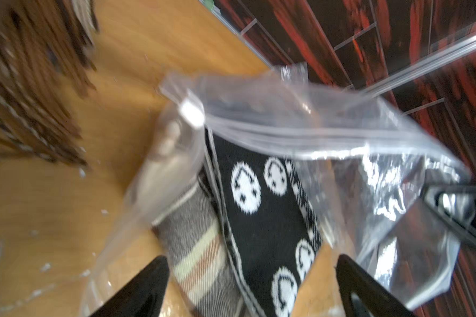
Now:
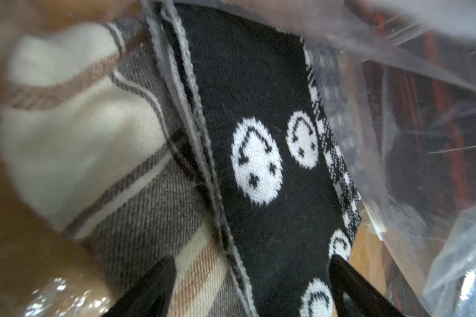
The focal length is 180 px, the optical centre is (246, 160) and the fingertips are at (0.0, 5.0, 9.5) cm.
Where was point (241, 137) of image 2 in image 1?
[236, 173]
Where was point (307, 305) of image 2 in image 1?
[275, 282]
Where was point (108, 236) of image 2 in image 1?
[172, 221]
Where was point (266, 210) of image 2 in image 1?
[250, 217]
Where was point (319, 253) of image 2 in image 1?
[287, 252]
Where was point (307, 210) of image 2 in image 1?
[279, 221]
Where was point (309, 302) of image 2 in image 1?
[277, 280]
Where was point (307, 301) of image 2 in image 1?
[277, 278]
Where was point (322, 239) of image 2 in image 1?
[289, 243]
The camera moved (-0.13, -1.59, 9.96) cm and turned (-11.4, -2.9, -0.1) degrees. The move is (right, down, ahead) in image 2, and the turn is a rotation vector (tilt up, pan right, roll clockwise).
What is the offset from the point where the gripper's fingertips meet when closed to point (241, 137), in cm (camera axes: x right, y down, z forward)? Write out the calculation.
Match in image 1: (236, 173)
Lens distortion: small
Corrected for the turn = (236, 173) rotated by (11.4, 2.9, 0.1) degrees = (245, 137)
Shift in x = 245 - 241 = 4 px, too small to triangulate
Depth by eye ≈ 12.9 cm
Right of the camera = (x - centre x) · depth / focal length = (241 - 246) · 12.9 / 180 = -0.4 cm
Down from the camera = (y - centre y) · depth / focal length = (137 - 160) · 12.9 / 180 = -1.6 cm
From the fingertips = (right, down, depth) - fingertips = (-0.4, -1.6, 12.9) - (0.0, 5.0, 9.5) = (-0.4, -6.6, 3.4) cm
If I closed now, would that point be between the fingertips? no
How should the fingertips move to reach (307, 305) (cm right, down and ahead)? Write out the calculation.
Match in image 1: (275, 282)
Lens distortion: small
Corrected for the turn = (275, 282) rotated by (11.4, 2.9, 0.1) degrees = (281, 236)
Shift in y = 236 - 305 = -69 px
Pixels from centre = 236 - 160 = 76 px
Depth = (focal length · move down - pixels from centre · move ahead) / shift = (180 · (-1.59) - 76 · 9.96) / (-69) = (-286.2 - 756.96) / (-69) = -1043.16 / (-69) = 15.1 cm
Right of the camera ≈ 5.1 cm
Down from the camera ≈ 11.5 cm
From the fingertips = (right, down, depth) - fingertips = (5.1, 11.5, 15.1) - (0.0, 5.0, 9.5) = (5.1, 6.5, 5.6) cm
If I closed now, would that point be between the fingertips? no
